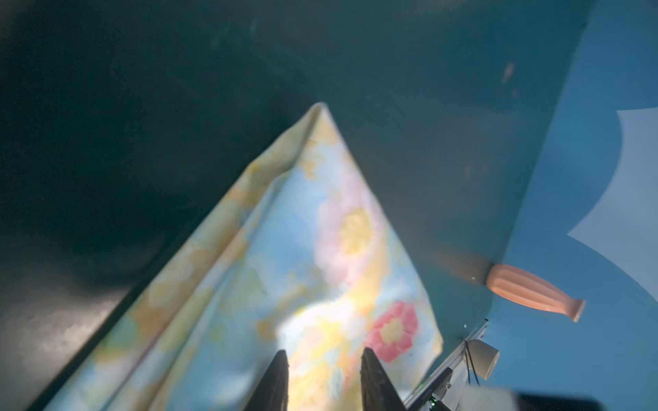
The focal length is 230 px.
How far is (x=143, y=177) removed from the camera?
0.270 feet

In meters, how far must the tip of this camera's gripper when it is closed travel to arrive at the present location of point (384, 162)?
0.11

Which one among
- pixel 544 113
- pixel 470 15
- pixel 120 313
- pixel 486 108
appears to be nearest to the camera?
pixel 120 313

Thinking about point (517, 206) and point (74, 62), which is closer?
point (74, 62)

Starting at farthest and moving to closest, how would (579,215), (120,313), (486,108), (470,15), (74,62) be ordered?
1. (579,215)
2. (486,108)
3. (470,15)
4. (120,313)
5. (74,62)

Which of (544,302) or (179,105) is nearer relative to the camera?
(179,105)

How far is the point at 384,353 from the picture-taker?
18.2cm

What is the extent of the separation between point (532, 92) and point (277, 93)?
0.38 metres

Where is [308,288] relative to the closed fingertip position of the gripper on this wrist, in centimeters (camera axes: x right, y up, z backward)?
(-0.8, 1.7, -1.0)

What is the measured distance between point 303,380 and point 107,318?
0.336 feet

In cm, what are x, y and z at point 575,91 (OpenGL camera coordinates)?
(43.2, 19.4, -39.8)

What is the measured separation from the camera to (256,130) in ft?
0.33

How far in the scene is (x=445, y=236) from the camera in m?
0.27

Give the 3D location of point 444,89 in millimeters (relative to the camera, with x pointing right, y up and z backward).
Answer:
(93, 89, -181)

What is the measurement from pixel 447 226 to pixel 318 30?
0.23 meters

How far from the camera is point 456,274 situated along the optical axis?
331 mm

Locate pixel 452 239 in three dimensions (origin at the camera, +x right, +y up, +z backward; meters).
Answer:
(0.153, -0.033, -0.280)

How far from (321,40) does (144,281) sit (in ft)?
0.41

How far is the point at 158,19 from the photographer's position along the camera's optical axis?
0.239ft

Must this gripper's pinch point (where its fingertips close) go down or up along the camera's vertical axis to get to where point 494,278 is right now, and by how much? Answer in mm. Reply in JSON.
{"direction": "down", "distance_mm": 72}

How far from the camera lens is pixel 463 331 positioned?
460mm

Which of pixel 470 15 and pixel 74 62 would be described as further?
pixel 470 15

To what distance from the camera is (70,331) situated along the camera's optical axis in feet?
0.27

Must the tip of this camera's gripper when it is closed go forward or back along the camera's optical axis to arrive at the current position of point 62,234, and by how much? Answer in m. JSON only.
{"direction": "back", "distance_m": 0.022}

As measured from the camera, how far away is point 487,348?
1.627 feet

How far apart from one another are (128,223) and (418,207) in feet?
0.66

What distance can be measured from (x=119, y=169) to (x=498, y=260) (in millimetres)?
597
